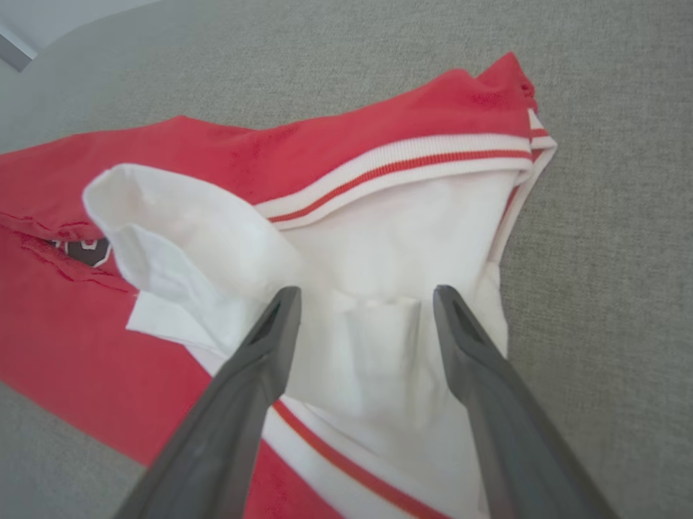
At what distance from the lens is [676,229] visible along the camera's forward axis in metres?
0.101

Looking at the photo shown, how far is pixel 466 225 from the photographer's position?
111 mm

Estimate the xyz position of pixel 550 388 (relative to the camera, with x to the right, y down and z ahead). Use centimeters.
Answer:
(6.1, 3.9, 10.2)

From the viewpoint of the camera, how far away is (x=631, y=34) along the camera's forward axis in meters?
0.135

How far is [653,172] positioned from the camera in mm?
110

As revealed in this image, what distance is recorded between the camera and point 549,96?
0.136 m

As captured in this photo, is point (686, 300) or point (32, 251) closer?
point (686, 300)

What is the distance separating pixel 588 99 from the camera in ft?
0.424

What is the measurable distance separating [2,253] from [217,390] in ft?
0.825

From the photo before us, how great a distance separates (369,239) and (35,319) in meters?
0.196

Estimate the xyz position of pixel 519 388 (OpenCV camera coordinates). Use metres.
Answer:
(0.034, 0.026, 0.068)

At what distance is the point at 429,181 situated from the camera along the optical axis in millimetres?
119

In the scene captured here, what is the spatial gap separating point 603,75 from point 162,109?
25.0cm

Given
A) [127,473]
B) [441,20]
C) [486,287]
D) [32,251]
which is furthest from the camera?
[32,251]

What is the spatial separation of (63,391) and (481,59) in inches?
10.00

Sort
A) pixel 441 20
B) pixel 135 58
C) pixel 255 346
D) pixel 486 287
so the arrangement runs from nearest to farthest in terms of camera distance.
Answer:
1. pixel 255 346
2. pixel 486 287
3. pixel 441 20
4. pixel 135 58

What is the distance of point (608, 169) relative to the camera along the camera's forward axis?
11.6 cm

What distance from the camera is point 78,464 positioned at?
165mm

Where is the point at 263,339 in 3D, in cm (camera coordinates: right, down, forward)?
(-1.9, 1.9, 8.6)

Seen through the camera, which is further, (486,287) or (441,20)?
(441,20)

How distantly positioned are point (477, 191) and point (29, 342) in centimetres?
23.9

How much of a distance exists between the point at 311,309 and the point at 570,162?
10.7 centimetres

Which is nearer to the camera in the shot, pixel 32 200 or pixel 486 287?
pixel 486 287
